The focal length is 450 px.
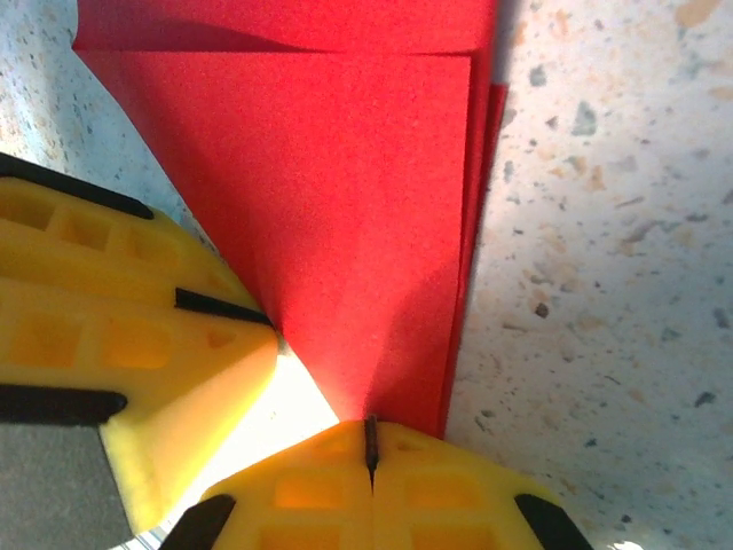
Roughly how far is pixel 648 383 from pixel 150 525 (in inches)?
3.30

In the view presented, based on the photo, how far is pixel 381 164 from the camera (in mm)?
66

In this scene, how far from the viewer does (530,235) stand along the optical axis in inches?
2.41

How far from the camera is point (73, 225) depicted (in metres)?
0.09

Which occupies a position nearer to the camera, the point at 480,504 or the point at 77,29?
the point at 480,504

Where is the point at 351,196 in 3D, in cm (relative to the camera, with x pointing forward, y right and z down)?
(7.2, -0.3, -1.3)

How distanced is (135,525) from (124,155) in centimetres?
8.4

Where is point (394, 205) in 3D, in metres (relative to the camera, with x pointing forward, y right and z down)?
(0.068, 0.004, -0.011)

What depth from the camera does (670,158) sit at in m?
0.05

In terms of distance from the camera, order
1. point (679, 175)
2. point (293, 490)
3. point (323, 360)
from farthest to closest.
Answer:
1. point (323, 360)
2. point (293, 490)
3. point (679, 175)

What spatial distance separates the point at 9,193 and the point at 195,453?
5.8cm

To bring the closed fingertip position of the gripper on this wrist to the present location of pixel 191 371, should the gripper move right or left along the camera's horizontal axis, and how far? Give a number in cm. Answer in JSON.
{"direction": "left", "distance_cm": 3.0}

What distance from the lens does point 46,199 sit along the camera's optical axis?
84mm

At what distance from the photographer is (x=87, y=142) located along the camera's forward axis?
120 mm

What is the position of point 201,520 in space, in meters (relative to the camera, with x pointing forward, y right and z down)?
(0.057, -0.021, 0.031)

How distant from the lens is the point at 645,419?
0.06 meters

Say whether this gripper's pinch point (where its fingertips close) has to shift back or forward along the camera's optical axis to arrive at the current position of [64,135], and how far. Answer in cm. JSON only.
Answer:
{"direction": "forward", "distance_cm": 3.3}

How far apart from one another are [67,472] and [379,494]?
44 mm

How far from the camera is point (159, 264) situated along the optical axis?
92mm

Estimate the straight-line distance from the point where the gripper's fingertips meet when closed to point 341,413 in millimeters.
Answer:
10

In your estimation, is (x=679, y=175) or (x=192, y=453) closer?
(x=679, y=175)

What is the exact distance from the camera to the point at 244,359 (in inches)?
3.24

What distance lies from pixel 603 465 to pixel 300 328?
0.188 ft

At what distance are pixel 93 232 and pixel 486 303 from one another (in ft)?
0.25

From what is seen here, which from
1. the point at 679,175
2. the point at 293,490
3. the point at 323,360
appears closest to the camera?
the point at 679,175

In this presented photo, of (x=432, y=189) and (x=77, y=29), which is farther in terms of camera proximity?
(x=77, y=29)

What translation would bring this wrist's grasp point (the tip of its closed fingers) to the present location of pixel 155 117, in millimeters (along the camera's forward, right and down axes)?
(0, -46, -69)
